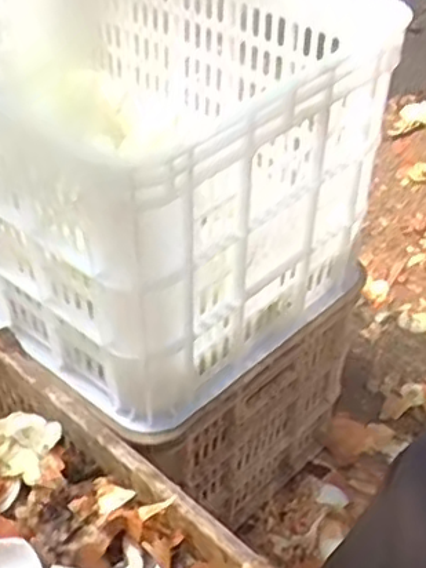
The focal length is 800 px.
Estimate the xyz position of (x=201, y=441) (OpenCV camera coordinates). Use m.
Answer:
(-0.011, 0.163, 0.808)

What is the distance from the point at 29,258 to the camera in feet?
2.378

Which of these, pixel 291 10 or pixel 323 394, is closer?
pixel 291 10

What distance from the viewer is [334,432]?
1.036m

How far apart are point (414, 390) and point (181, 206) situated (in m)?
0.614

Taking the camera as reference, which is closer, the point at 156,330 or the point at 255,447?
the point at 156,330

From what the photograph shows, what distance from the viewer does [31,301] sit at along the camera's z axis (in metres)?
0.766

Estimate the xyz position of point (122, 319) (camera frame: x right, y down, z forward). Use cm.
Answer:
(-7.6, 3.0, 66.1)

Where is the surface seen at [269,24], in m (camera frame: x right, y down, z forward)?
(0.056, -0.259, 0.849)

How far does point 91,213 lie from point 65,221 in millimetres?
43

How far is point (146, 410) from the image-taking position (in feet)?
2.375

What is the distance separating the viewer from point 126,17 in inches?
39.43

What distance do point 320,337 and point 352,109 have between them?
0.837 feet

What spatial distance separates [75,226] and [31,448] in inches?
8.42

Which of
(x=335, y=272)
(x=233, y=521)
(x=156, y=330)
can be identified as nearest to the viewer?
(x=156, y=330)

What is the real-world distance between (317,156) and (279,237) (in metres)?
0.094

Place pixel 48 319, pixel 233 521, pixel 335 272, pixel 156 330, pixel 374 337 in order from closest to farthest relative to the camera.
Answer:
pixel 156 330
pixel 48 319
pixel 335 272
pixel 233 521
pixel 374 337

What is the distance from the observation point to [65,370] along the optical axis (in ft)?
2.591

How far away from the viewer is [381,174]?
1470mm

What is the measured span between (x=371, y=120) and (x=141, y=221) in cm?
28.5

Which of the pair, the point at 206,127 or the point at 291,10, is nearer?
the point at 291,10

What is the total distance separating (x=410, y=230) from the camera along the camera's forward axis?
1.342m

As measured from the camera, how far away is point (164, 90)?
100.9 cm
